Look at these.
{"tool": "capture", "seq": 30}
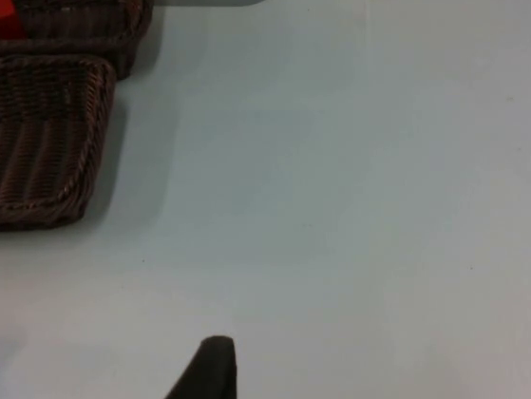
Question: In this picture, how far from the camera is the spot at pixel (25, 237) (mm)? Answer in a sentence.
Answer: The spot at pixel (25, 237) appears at a camera distance of 491 mm.

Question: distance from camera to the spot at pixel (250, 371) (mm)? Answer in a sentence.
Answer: The spot at pixel (250, 371) has a depth from the camera of 404 mm.

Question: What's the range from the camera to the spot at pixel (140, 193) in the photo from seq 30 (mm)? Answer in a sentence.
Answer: The estimated depth of the spot at pixel (140, 193) in the photo from seq 30 from the camera is 519 mm.

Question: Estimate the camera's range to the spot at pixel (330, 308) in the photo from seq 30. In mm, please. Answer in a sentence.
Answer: The distance between the lens and the spot at pixel (330, 308) in the photo from seq 30 is 435 mm.

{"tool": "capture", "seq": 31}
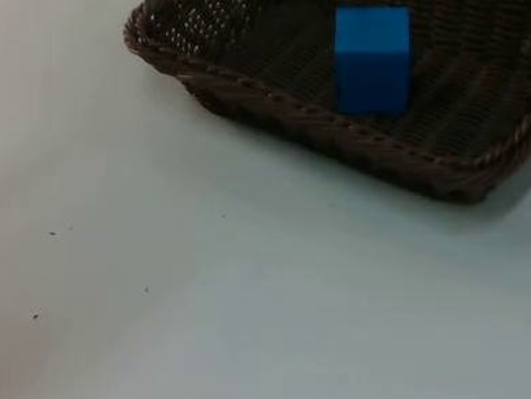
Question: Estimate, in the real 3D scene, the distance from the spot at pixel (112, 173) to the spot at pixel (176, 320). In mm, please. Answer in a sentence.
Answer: The vector from the spot at pixel (112, 173) to the spot at pixel (176, 320) has a length of 138 mm.

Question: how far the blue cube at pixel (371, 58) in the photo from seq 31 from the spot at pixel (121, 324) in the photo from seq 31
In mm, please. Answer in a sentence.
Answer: The direct distance between the blue cube at pixel (371, 58) in the photo from seq 31 and the spot at pixel (121, 324) in the photo from seq 31 works out to 230 mm.

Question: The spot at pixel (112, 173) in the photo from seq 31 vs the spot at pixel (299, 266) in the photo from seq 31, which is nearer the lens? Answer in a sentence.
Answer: For the spot at pixel (112, 173) in the photo from seq 31 versus the spot at pixel (299, 266) in the photo from seq 31, closer to the camera is the spot at pixel (299, 266) in the photo from seq 31.

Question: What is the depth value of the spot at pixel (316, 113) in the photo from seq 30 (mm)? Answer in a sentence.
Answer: From the lens, the spot at pixel (316, 113) in the photo from seq 30 is about 583 mm away.

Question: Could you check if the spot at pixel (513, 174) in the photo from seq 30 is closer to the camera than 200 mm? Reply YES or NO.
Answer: NO

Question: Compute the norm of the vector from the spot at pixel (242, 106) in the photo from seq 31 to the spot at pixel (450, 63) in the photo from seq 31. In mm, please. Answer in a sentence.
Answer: The distance of the spot at pixel (242, 106) in the photo from seq 31 from the spot at pixel (450, 63) in the photo from seq 31 is about 157 mm.

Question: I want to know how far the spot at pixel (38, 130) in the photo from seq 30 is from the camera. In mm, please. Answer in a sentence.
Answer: From the look of it, the spot at pixel (38, 130) in the photo from seq 30 is 559 mm from the camera.

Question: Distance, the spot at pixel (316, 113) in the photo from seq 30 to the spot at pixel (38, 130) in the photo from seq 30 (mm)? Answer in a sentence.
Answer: Between the spot at pixel (316, 113) in the photo from seq 30 and the spot at pixel (38, 130) in the photo from seq 30, the distance is 270 mm.

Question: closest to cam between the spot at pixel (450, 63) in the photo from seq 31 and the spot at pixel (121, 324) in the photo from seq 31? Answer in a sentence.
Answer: For the spot at pixel (450, 63) in the photo from seq 31 versus the spot at pixel (121, 324) in the photo from seq 31, closer to the camera is the spot at pixel (121, 324) in the photo from seq 31.

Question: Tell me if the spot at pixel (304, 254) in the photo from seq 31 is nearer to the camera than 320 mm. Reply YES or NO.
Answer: NO

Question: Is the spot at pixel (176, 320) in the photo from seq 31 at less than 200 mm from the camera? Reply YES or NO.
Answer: NO

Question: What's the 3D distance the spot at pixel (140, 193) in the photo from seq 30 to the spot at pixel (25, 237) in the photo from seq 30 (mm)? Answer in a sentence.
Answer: The Euclidean distance from the spot at pixel (140, 193) in the photo from seq 30 to the spot at pixel (25, 237) in the photo from seq 30 measures 102 mm.

